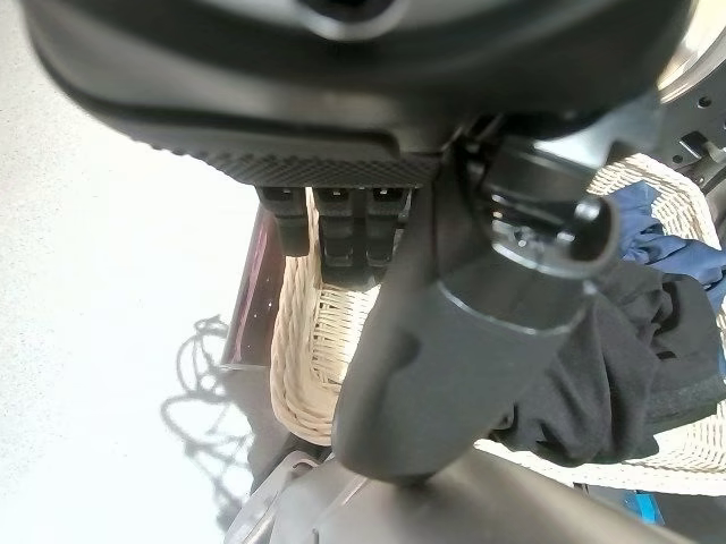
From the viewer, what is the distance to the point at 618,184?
0.436 meters

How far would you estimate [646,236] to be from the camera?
1.378ft

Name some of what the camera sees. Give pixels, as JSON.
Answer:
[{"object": "black cloth", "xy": [613, 375]}]

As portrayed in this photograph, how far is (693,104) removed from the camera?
403mm
